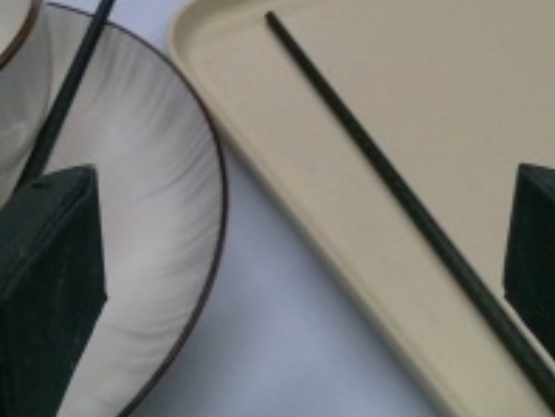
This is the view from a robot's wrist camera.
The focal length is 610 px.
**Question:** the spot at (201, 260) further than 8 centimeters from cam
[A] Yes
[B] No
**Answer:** A

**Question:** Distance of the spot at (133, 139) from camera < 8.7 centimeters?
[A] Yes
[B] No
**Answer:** B

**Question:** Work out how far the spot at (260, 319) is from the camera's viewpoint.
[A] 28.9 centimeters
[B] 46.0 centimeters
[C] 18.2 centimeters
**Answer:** C

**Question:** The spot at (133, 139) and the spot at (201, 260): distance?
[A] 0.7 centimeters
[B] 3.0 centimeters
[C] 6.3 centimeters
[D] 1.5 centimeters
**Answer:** C

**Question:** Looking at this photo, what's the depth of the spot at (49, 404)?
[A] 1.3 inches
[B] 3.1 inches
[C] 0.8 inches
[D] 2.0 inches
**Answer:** B

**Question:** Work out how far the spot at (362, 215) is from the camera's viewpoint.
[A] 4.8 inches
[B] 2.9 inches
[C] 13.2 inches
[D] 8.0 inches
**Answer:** D

